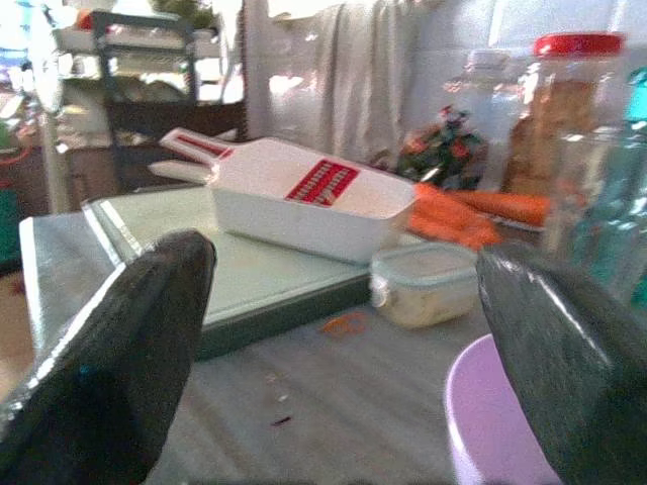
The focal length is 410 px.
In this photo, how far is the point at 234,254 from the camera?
0.36 metres

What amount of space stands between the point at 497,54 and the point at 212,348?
23.96 inches

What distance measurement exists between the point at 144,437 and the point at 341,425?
0.17 metres

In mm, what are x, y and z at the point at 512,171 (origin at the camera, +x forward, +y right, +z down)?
(588, 268, -95)

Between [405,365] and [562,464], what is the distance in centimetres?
19.7

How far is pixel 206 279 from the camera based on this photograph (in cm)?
9.1

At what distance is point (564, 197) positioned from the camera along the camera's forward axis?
31.1cm

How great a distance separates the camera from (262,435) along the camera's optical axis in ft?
0.67

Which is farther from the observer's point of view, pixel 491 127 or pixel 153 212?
pixel 491 127

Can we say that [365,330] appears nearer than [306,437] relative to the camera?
No

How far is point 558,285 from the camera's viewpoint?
0.227 ft

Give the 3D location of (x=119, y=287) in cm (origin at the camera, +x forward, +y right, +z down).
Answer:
(6.6, -3.3, 0.8)

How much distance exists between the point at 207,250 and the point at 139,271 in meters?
0.02

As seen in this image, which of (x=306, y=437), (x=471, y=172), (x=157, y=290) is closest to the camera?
(x=157, y=290)

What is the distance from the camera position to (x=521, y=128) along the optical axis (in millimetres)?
569

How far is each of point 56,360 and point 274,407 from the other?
184 mm

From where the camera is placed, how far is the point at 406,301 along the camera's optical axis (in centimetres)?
29.6

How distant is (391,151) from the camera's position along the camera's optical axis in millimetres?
879

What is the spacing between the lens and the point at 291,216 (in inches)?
14.49

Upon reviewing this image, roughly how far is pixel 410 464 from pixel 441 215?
1.047 ft

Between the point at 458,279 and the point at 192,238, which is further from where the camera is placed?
the point at 458,279

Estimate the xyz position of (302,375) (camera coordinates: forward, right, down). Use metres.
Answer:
(0.248, -0.013, 0.083)

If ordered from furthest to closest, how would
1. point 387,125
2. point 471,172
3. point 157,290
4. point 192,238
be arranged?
point 387,125, point 471,172, point 192,238, point 157,290
